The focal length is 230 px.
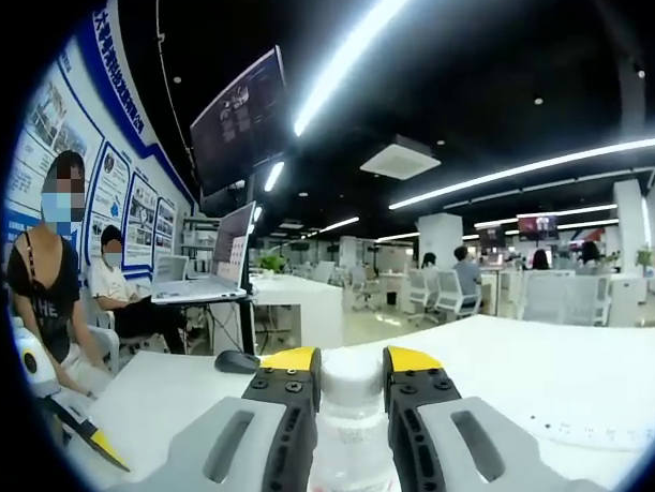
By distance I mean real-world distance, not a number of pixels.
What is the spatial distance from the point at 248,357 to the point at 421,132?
10.990 ft

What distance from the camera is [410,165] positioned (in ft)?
10.709

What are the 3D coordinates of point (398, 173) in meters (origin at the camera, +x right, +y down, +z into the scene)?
(1.179, -1.241, 3.588)

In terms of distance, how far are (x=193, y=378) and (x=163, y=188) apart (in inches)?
142.41

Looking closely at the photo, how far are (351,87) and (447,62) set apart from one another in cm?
109.7

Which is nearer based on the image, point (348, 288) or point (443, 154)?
point (443, 154)

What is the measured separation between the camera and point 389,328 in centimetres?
320.6

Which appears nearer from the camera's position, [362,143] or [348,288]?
[362,143]

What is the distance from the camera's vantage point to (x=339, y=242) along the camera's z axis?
5265 mm

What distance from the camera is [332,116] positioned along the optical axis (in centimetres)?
263.9

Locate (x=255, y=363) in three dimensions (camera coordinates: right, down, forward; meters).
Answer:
(-0.152, 0.240, 0.407)

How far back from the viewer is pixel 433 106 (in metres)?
2.195

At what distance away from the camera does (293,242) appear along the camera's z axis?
5.288 m

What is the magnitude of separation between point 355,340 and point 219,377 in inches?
104.58

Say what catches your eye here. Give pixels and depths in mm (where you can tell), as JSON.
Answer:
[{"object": "pale ruler-like strip", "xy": [584, 431]}, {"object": "dark mouse", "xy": [238, 362], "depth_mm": 388}, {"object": "clear water bottle", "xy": [350, 436]}]

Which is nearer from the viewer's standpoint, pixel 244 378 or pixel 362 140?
pixel 244 378

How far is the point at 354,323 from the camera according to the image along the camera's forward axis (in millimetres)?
3600

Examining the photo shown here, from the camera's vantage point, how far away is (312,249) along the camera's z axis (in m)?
5.269
